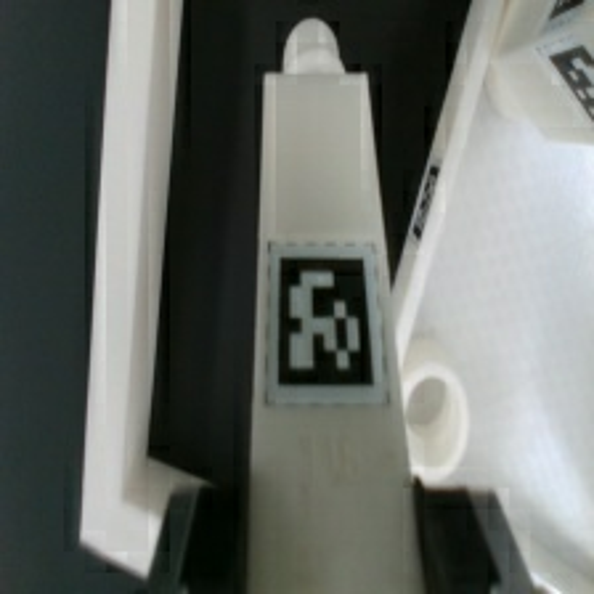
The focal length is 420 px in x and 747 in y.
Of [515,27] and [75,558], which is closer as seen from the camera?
[515,27]

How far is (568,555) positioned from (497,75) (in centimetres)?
15.2

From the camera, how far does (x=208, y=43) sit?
0.699 ft

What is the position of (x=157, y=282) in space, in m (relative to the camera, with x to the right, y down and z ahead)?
(-0.077, -0.003, 0.226)

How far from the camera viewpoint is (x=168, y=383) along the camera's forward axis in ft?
0.775

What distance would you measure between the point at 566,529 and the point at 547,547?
0.43 inches

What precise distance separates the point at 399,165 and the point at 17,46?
0.204 meters

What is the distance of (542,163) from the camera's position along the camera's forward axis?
0.664 ft

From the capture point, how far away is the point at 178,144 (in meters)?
0.220

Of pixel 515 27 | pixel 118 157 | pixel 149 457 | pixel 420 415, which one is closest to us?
pixel 515 27

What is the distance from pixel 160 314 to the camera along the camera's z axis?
23.2cm

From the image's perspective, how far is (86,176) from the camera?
22.7 centimetres

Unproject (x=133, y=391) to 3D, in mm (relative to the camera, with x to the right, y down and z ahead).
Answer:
(-85, 28, 214)

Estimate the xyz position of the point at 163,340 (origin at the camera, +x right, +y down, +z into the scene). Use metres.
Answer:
(-0.077, 0.015, 0.233)

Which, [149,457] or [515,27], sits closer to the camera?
[515,27]

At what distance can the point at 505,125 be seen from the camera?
202mm

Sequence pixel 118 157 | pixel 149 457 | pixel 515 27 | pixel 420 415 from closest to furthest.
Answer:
pixel 515 27 → pixel 118 157 → pixel 420 415 → pixel 149 457

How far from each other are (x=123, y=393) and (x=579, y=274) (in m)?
0.227

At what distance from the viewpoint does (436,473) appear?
0.196 meters

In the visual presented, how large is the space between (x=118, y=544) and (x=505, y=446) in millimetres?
203

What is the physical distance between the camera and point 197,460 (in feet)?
0.788

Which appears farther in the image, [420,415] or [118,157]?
[420,415]

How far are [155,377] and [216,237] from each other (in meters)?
0.058
